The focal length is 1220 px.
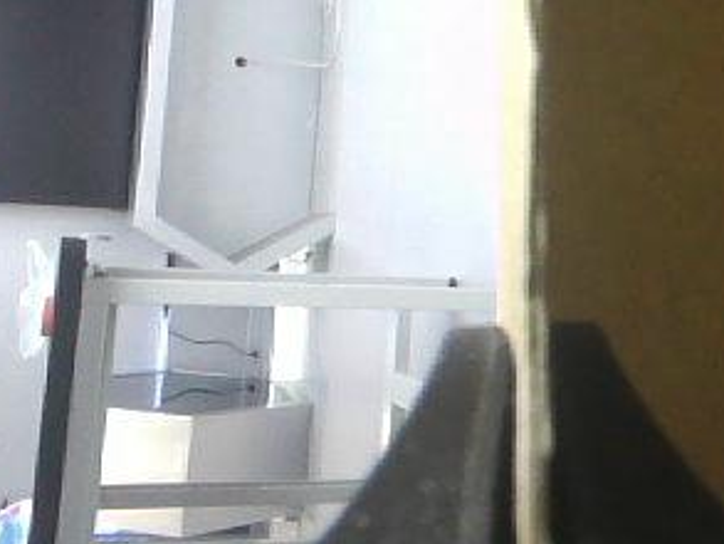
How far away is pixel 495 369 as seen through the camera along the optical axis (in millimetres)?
106

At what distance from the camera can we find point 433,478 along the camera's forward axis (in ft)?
0.297

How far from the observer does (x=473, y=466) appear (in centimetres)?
9.1

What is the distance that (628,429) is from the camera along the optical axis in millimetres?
94

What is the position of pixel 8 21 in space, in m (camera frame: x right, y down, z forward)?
(-1.137, -0.819, 4.071)

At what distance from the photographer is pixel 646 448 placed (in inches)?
3.62

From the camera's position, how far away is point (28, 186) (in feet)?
13.356

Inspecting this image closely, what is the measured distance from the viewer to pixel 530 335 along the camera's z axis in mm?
113

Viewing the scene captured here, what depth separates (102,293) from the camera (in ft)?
10.682

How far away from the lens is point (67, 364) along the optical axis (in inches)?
128.77
